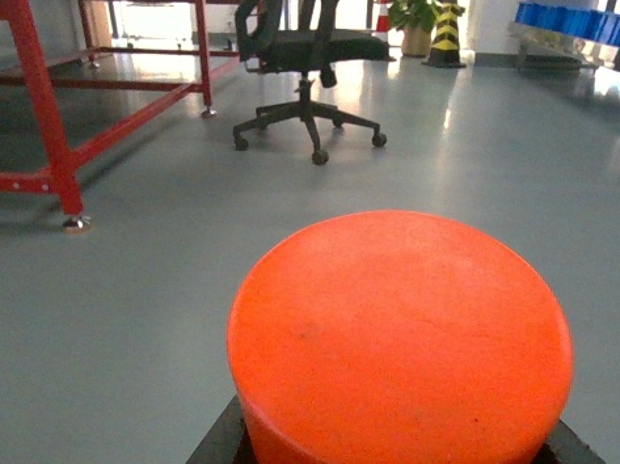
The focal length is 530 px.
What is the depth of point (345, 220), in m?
0.081
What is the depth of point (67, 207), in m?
1.473
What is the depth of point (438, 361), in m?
0.066
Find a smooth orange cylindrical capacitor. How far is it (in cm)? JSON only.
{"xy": [401, 357], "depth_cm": 6.6}
